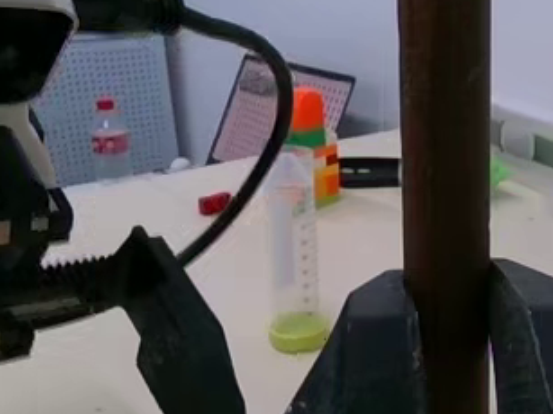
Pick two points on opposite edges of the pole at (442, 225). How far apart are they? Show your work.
Real span ≈ 1.1 cm
Edges: (404, 225), (489, 225)
Apparent span = 489 - 404 = 85 px
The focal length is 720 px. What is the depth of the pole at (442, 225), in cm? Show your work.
Depth = focal length × real span / apparent span = 720 × 1.1 / 85 = 9.3 cm
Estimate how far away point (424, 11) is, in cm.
8.6
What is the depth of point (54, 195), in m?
0.187
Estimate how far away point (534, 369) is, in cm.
7.1
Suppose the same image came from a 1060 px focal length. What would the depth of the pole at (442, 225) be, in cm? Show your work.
Depth = focal length × real span / apparent span = 1060 × 1.1 / 85 = 13.7 cm
